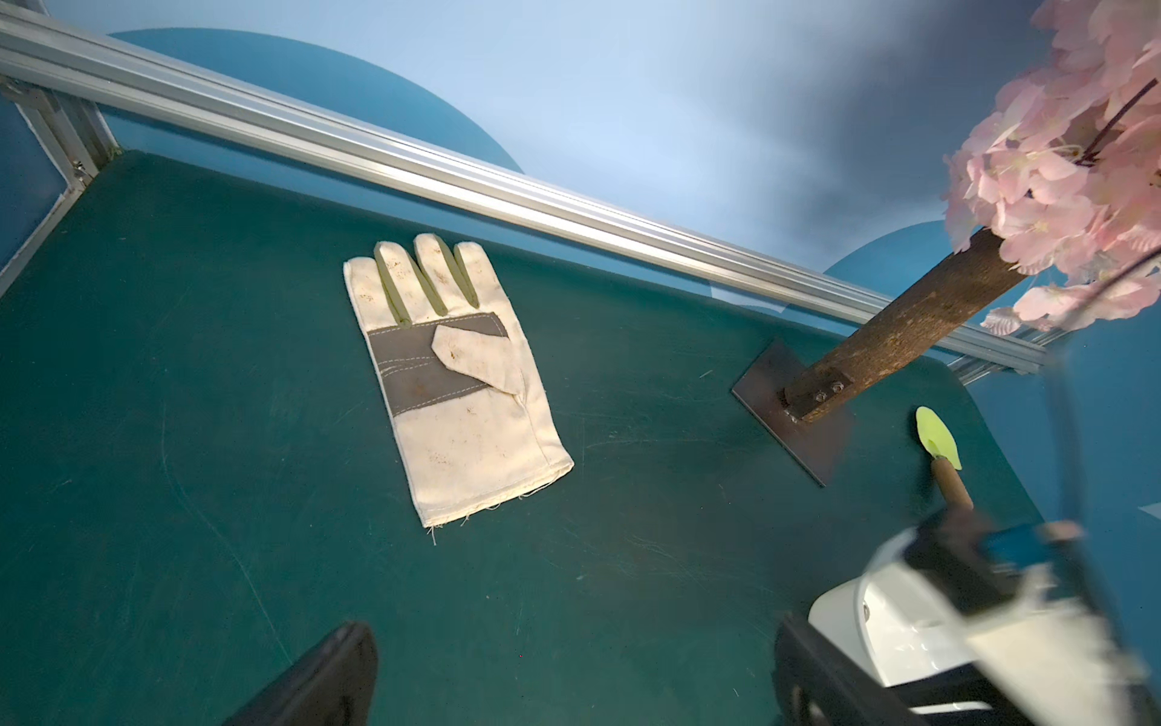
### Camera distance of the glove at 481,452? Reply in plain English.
The z-distance from the camera to the glove at 481,452 is 12.5 in.

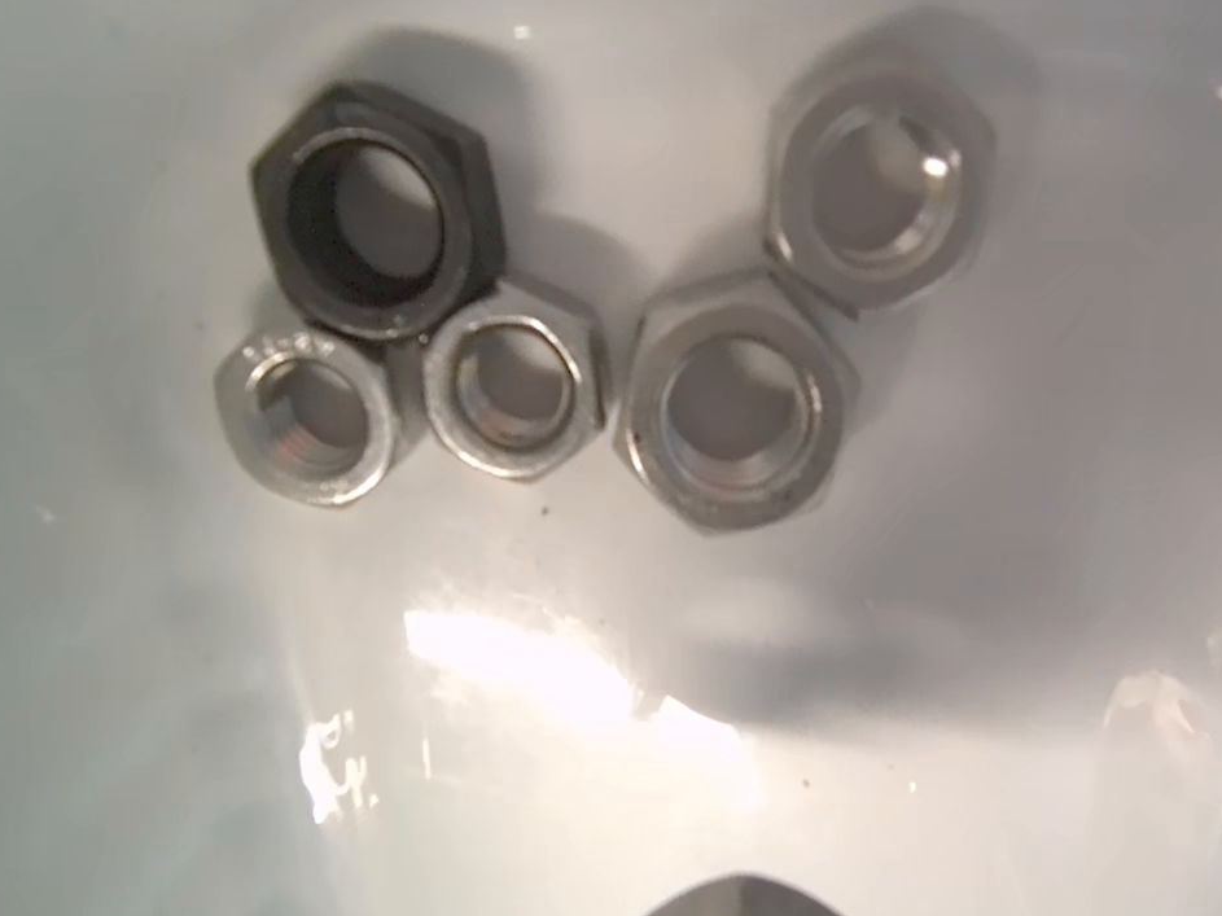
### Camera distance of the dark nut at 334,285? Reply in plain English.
The z-distance from the camera to the dark nut at 334,285 is 3.3 in.

